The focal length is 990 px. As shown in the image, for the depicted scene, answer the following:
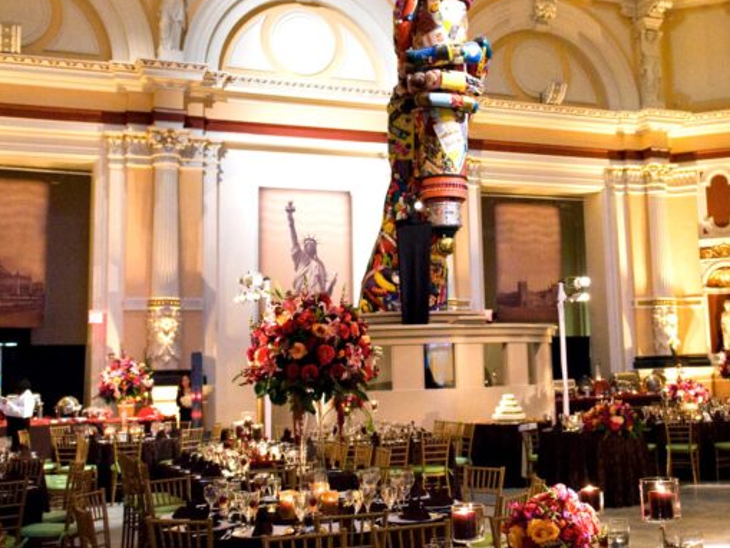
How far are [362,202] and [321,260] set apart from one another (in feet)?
3.99

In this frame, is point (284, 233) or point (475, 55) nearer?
point (475, 55)

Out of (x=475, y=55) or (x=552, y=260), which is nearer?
(x=475, y=55)

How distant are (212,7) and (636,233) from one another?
28.8ft

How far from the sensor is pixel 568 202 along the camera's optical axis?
2415 centimetres

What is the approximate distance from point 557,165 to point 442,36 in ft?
23.6

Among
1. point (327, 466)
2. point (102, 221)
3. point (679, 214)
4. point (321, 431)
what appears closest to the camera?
point (321, 431)

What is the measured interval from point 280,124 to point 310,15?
6.70 feet

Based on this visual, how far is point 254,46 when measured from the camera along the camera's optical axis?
16.3 m

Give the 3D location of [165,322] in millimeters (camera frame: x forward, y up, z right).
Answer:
(14927, -689, -2903)

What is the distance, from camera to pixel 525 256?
19289 millimetres

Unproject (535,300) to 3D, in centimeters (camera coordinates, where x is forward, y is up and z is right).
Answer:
(1929, -52, 337)

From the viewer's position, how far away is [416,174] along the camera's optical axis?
12.3 m

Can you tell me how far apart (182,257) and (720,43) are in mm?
11054

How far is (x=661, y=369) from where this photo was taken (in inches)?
708

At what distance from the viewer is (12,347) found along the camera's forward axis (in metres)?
19.0

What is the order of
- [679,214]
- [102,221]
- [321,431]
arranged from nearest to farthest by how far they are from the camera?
1. [321,431]
2. [102,221]
3. [679,214]

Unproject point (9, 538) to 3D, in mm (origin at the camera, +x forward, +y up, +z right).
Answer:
(6733, -1696, -2277)

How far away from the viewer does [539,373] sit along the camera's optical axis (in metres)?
12.7

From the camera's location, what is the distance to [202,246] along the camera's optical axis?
15.5m

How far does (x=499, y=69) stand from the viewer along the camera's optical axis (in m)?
18.0

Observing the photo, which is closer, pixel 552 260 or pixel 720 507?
pixel 720 507

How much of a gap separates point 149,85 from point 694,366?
1084cm
